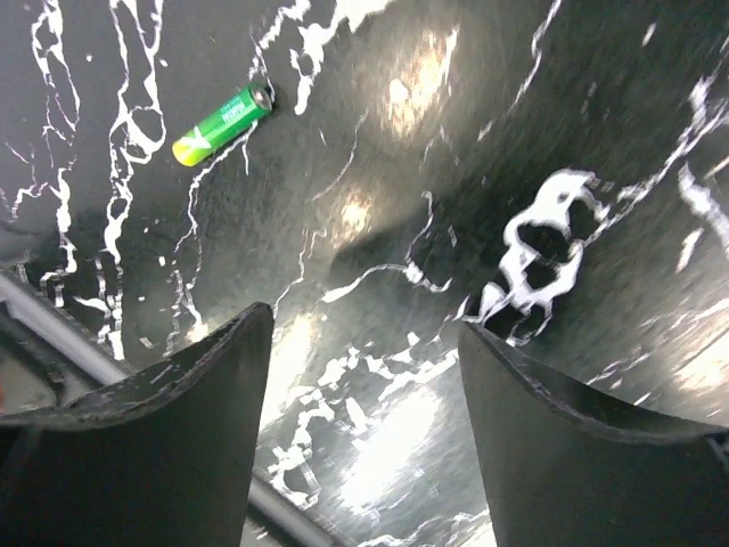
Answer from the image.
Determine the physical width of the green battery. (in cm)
Around 1.0 cm across.
